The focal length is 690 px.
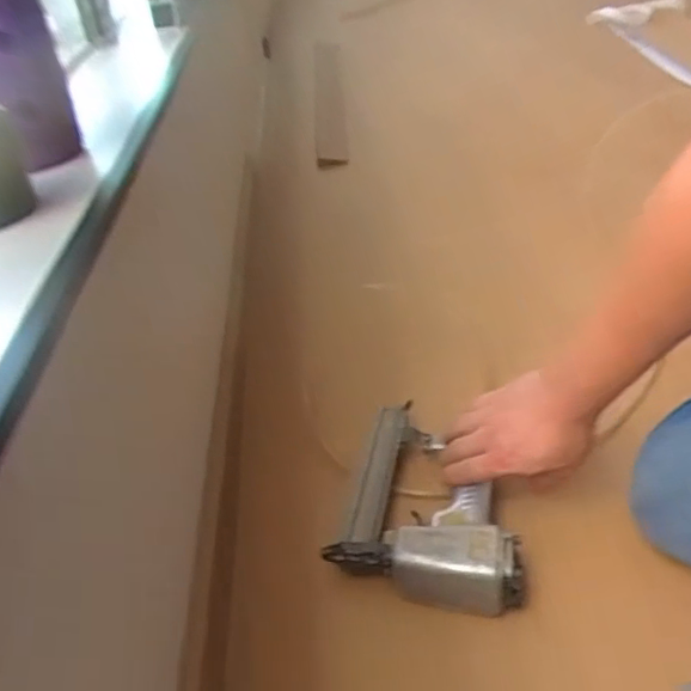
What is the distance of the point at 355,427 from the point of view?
1.518 metres

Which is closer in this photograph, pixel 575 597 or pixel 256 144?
pixel 575 597

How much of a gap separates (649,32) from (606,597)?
7.652 feet

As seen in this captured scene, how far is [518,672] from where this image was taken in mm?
615

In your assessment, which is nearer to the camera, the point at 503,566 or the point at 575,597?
the point at 503,566

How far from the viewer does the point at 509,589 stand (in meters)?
0.567

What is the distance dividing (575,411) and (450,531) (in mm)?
147

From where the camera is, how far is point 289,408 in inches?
57.93

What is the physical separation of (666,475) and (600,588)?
13.3cm

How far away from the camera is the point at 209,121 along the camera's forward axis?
1484 mm

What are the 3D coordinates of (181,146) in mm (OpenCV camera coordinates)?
(-316, -383, 1332)

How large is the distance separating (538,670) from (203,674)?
305 millimetres

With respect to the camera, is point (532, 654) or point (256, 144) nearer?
point (532, 654)

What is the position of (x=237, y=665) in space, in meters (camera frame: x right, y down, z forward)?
(-0.100, 0.297, 0.642)

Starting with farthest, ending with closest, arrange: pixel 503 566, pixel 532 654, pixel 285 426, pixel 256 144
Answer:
pixel 256 144 → pixel 285 426 → pixel 532 654 → pixel 503 566

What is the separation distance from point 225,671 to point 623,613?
0.363 m

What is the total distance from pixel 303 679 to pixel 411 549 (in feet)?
0.567

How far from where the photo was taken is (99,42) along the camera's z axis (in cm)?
91.3

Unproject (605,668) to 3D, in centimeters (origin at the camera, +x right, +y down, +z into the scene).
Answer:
(22.4, 27.9, 59.7)

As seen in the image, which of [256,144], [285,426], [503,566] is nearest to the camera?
[503,566]

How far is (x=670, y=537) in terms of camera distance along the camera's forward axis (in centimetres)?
56.9

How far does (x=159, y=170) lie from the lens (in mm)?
1262

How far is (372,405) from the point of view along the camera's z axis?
150.9 centimetres
